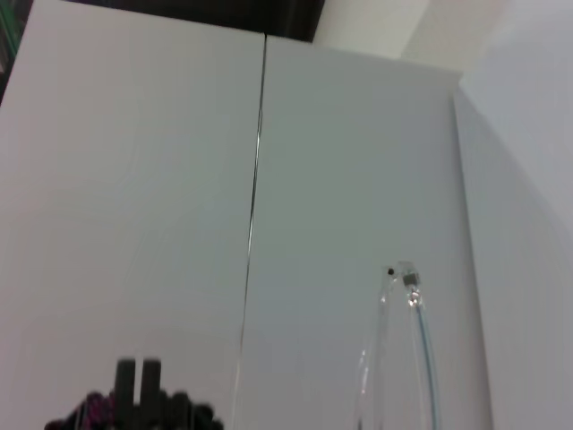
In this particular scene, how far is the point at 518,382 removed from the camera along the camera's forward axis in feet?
2.423

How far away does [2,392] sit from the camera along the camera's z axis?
2.208ft

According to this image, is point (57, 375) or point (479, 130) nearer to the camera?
point (57, 375)

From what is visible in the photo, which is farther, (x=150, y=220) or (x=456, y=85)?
(x=456, y=85)

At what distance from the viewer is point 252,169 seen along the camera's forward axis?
0.843 meters

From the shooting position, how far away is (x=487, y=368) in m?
0.821

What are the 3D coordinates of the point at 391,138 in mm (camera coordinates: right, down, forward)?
(168, -132, 921)

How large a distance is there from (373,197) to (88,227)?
1.426ft

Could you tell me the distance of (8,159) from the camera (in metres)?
0.770

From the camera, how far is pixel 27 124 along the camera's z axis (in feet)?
2.598

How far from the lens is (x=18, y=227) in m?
0.744

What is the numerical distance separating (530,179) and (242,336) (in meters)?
0.449

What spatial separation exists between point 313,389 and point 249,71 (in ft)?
1.680

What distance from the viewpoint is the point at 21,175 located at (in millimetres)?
767

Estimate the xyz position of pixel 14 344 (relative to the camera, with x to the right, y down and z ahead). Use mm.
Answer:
(-352, 163, 695)

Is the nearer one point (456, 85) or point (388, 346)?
point (388, 346)

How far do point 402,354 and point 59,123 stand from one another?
60.7 cm

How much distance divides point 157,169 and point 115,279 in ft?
0.567

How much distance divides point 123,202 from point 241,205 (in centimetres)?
17.0

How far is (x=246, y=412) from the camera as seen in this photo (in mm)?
720

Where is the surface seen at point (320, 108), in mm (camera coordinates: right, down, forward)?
(46, -180, 907)
